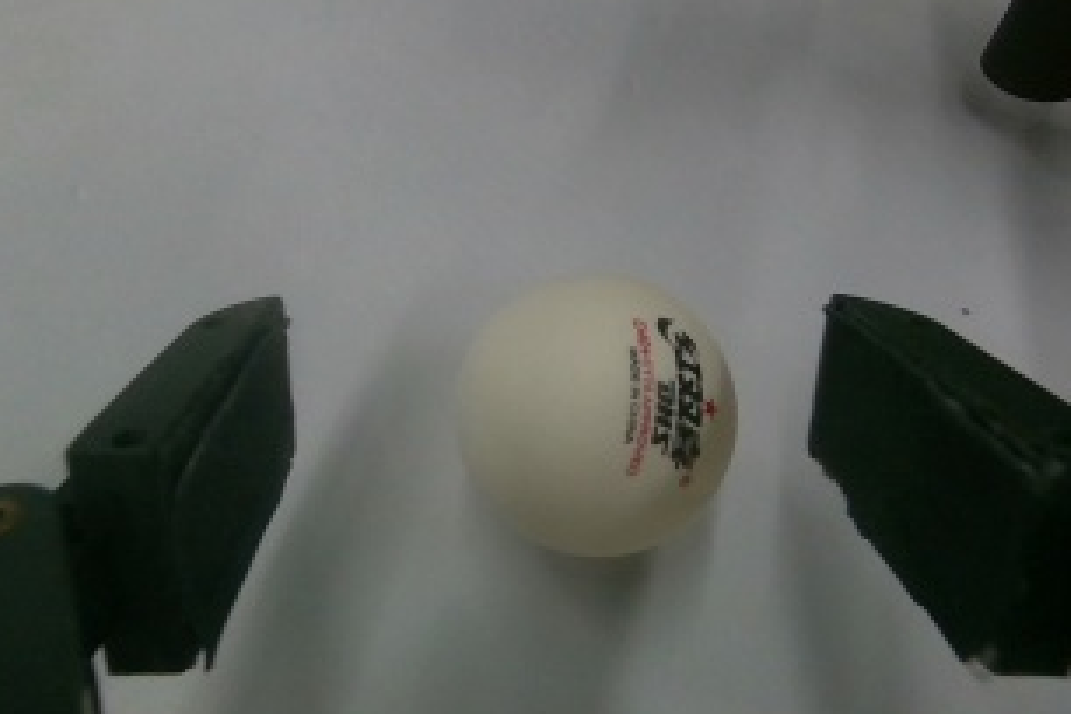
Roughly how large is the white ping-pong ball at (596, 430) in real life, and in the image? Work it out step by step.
True size ≈ 3.7 cm
Edges: (596, 278), (596, 554)
Apparent size = 554 - 278 = 276 px
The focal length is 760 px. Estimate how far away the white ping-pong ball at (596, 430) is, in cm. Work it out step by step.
Depth = focal length * true size / apparent size = 760 * 3.7 / 276 = 10.2 cm
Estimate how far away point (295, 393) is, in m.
0.132
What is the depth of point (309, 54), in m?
0.182
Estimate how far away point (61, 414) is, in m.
0.124
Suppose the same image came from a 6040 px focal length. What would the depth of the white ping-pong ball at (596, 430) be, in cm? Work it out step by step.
Depth = focal length * true size / apparent size = 6040 * 3.7 / 276 = 81.0 cm
